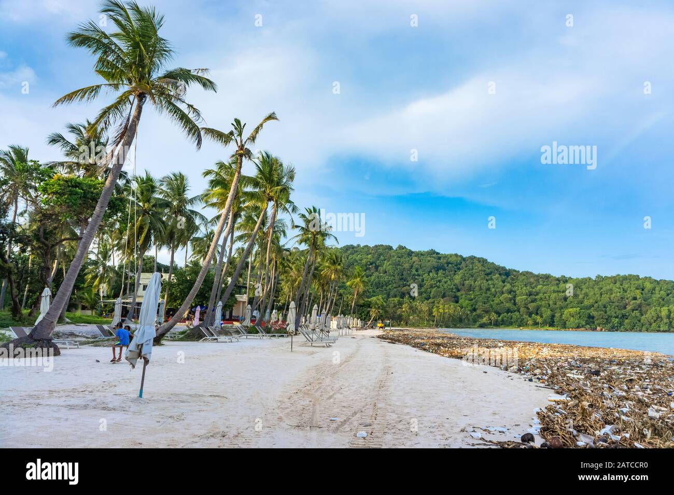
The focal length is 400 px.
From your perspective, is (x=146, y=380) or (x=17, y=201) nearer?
(x=146, y=380)

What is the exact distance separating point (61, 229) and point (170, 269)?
37.5ft

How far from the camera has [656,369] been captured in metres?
15.4

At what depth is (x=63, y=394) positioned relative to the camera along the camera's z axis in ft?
20.4

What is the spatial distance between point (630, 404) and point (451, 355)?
1139 cm

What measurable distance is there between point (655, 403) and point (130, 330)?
15.0m

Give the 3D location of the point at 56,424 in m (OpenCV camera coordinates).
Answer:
(-3.17, 2.00, 4.54)

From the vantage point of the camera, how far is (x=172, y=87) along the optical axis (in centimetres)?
1437

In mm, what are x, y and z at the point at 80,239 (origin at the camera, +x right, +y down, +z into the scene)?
(-11497, -348, 18031)

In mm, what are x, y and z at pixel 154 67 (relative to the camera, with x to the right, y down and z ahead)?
(-6262, -6200, 13844)

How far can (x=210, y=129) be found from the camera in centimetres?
1736

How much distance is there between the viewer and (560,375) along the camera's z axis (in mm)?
11859

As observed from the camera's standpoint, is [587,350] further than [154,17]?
Yes

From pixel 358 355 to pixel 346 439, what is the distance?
476 inches

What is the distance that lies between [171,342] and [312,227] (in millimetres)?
19005

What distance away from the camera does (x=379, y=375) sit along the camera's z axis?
10.4 metres

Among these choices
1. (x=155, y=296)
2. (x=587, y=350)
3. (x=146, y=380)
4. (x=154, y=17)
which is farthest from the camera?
(x=587, y=350)

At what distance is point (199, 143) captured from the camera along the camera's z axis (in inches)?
606

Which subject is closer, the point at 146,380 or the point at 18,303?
the point at 146,380

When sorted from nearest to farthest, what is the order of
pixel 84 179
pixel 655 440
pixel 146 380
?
pixel 655 440
pixel 146 380
pixel 84 179

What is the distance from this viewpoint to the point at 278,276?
51719 mm

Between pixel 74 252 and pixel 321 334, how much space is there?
71.9ft

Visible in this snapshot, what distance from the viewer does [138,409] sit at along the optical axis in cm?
555
